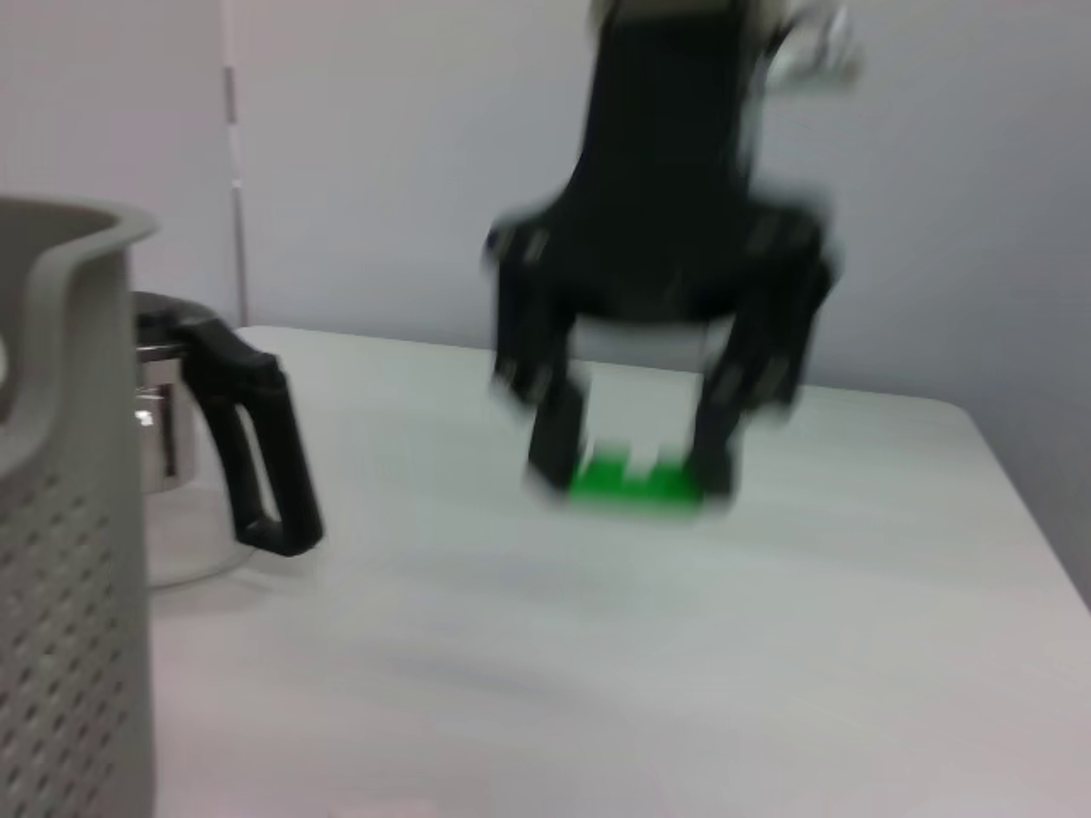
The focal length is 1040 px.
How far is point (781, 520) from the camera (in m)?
0.593
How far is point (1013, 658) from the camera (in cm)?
47.1
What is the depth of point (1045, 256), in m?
0.793
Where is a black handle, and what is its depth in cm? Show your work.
Pixel: (229, 375)
Opposite edges: (215, 318), (293, 556)
Span in the image = sqrt((293 - 215)**2 + (556 - 318)**2) = 250 px
Real span ~ 11.1 cm
Distance from the camera = focal length * real span / span in the image = 1040 * 11.1 / 250 = 46.2 cm
